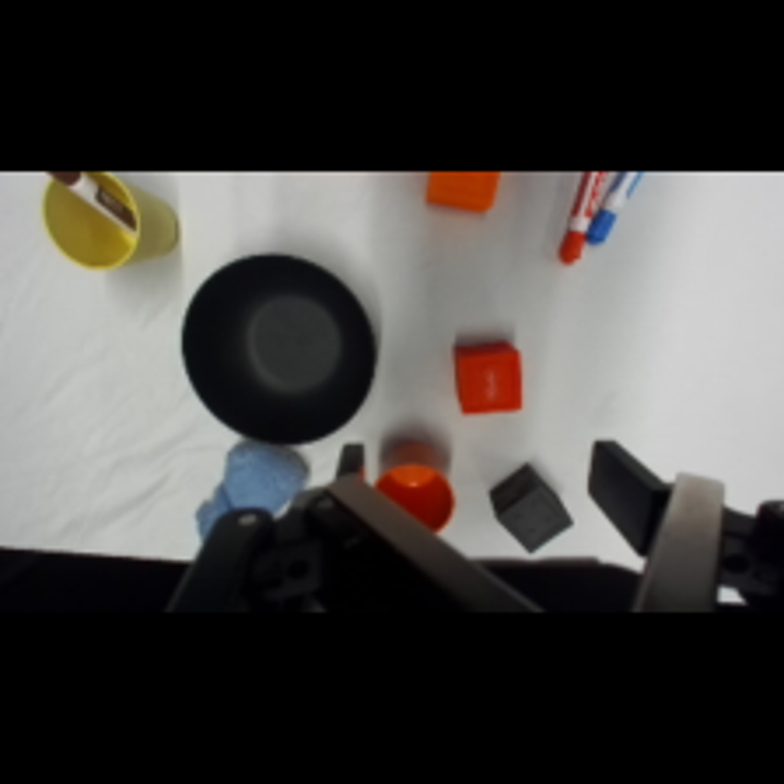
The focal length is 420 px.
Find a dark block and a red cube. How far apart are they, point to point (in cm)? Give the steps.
Dark block: at (530, 505), depth ≈ 43.6 cm
Red cube: at (488, 376), depth ≈ 39.8 cm
Gap in the image plane ≈ 14.2 cm
Depth gap = 43.6 − 39.8 = 3.8 cm
Distance = √(gap in the image plane² + depth gap²) = √(14.2² + 3.8²) = 14.7 cm
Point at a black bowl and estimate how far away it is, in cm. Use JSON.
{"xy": [281, 348], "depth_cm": 44.4}
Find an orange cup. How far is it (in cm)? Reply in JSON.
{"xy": [414, 495], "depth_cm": 46.0}
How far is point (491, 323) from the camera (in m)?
0.430
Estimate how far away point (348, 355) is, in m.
0.439
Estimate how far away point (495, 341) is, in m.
0.435
